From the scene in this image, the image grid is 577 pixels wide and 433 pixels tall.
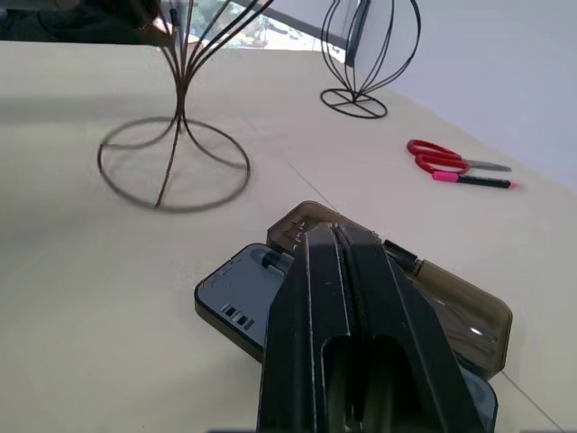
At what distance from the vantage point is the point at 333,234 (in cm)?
8.4

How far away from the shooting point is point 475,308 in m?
0.294

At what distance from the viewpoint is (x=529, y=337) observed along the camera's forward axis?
286 mm

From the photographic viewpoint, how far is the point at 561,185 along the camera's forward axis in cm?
55.4

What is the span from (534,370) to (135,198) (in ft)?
1.175

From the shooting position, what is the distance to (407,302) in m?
0.065

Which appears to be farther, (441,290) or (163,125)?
(163,125)

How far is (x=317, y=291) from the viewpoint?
0.213 ft

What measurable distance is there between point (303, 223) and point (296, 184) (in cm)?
8.2

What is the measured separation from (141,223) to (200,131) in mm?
198

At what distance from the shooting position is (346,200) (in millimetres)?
405

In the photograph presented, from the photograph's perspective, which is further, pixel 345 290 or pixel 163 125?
pixel 163 125

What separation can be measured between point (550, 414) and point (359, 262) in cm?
26.1

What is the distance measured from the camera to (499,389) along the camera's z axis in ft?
0.801

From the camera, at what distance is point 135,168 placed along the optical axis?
0.374 meters

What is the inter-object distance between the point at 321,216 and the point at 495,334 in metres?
0.176

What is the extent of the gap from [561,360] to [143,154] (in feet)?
1.415

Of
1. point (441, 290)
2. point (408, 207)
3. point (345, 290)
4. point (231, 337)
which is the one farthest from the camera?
point (408, 207)

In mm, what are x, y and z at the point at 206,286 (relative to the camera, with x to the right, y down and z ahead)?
(-54, 49, 250)

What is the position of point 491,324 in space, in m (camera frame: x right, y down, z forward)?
(0.166, 0.086, 0.283)

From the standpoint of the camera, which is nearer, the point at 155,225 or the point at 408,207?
the point at 155,225

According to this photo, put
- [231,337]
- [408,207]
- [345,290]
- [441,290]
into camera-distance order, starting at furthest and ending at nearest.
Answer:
[408,207], [441,290], [231,337], [345,290]

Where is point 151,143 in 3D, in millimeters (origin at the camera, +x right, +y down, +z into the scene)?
(-156, -86, 419)
